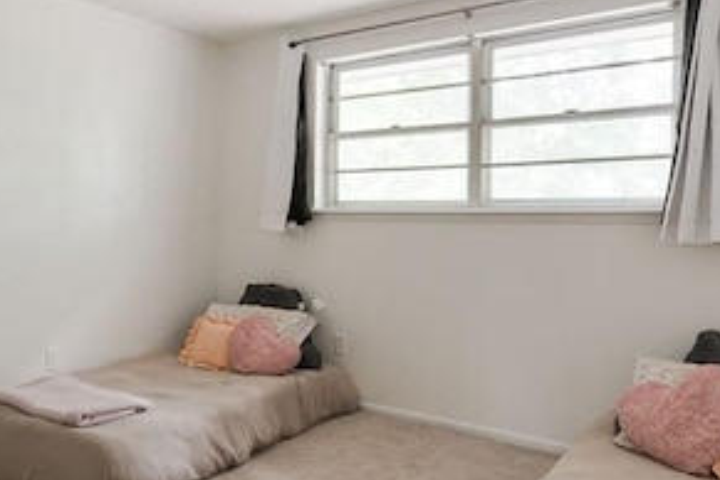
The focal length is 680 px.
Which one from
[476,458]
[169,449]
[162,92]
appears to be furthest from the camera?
[162,92]

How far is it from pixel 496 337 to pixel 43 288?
2.51 metres

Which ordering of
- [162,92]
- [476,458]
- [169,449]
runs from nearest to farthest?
[169,449]
[476,458]
[162,92]

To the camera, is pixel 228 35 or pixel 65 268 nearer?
pixel 65 268

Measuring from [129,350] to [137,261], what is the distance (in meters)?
0.57

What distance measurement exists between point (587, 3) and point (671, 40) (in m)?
0.42

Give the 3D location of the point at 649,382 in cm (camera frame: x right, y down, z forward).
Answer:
(114, 59, 325)

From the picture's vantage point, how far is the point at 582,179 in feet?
12.9

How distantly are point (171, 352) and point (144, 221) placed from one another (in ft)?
3.00

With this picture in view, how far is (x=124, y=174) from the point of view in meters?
4.11

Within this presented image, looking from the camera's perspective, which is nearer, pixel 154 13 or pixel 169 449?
pixel 169 449

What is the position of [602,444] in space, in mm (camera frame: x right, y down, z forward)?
(924, 823, 3112)

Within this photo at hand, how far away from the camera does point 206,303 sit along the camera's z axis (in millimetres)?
4835

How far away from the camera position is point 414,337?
13.9 feet

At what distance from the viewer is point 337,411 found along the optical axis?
418 centimetres

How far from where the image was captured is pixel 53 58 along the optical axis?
3.56 m

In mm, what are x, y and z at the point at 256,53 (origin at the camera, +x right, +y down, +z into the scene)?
(-754, -1315, 4742)

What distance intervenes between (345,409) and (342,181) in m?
1.46

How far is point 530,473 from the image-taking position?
3.53 meters

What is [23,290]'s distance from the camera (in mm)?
3455

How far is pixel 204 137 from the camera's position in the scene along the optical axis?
4774 mm

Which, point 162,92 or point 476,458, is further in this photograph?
point 162,92

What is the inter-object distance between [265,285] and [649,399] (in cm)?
228
